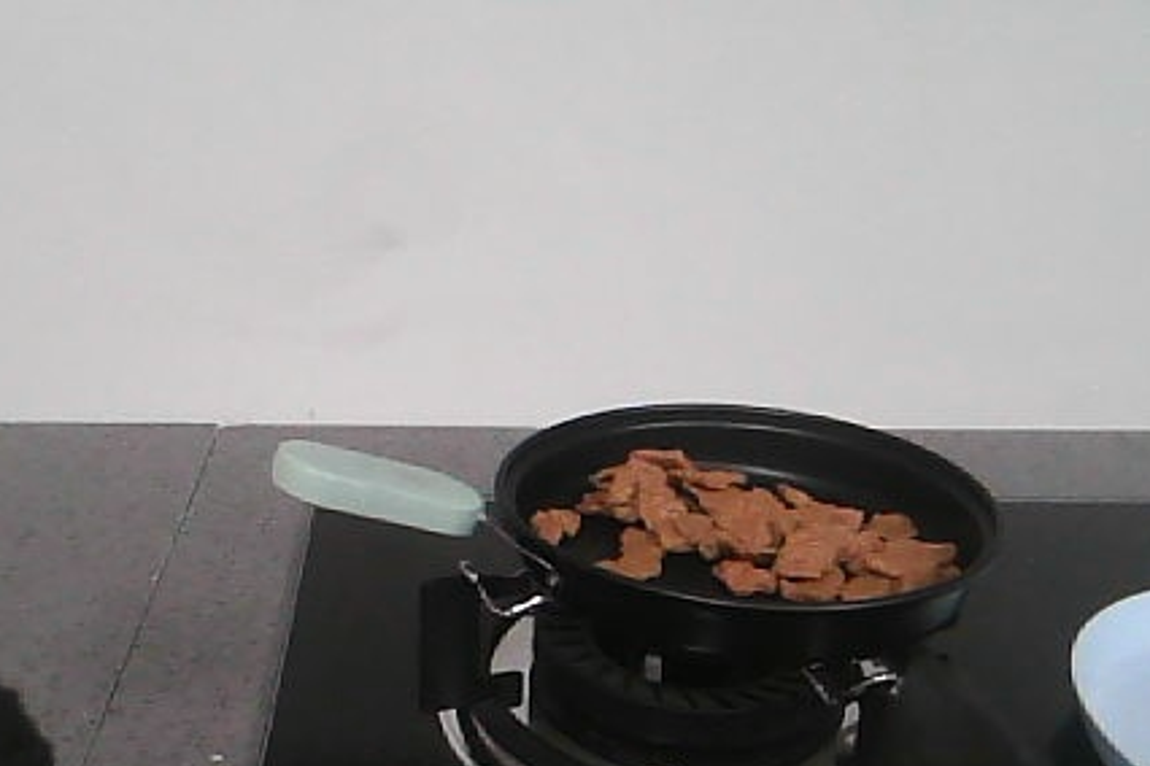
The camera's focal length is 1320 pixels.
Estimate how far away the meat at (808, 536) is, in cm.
44.5
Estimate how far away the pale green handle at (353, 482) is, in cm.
39.0
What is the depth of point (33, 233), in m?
0.667
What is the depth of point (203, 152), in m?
0.653
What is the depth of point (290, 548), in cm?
59.1
